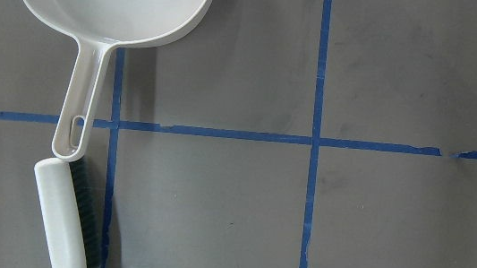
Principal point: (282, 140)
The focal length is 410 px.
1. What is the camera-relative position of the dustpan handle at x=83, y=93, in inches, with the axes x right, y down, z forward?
-8.6, -2.0, 17.9
